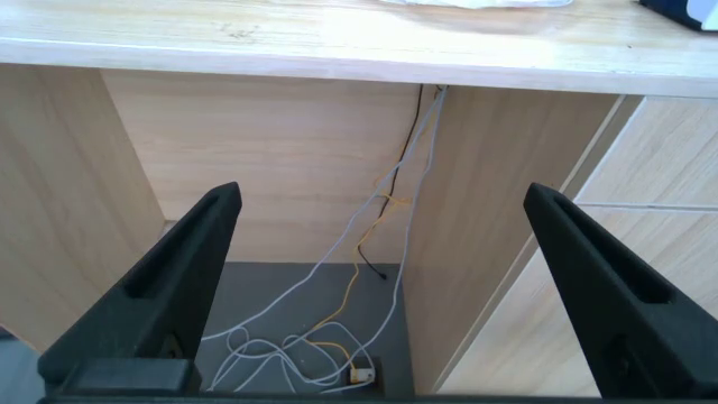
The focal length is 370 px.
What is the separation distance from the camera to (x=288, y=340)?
3.503 feet

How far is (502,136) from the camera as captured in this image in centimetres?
54.7

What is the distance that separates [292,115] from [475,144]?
1.338ft

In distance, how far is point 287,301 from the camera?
3.724ft

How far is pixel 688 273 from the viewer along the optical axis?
0.586 metres

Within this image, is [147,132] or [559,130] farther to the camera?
[147,132]

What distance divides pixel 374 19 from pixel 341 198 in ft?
2.434

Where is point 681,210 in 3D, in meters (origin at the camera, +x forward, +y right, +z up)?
(0.454, 0.401, -0.004)

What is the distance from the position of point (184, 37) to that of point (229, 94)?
0.543 meters

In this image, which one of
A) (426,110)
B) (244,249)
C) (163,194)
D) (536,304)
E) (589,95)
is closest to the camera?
(589,95)

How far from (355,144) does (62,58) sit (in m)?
0.647

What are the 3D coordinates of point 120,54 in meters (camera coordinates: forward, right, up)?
(0.281, -0.179, 0.116)

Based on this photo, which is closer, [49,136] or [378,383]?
[49,136]

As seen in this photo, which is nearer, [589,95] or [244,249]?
[589,95]

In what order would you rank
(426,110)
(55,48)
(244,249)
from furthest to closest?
(244,249) > (426,110) > (55,48)

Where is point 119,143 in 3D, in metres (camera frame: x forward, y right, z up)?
(0.835, -0.533, 0.144)

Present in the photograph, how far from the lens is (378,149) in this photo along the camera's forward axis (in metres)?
0.905

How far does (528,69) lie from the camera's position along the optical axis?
0.294 m

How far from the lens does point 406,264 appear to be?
1.130m

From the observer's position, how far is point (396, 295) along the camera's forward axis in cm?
116.4

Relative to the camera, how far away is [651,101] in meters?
0.324

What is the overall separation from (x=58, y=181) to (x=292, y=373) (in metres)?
0.710

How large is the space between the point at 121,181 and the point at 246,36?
0.733 meters
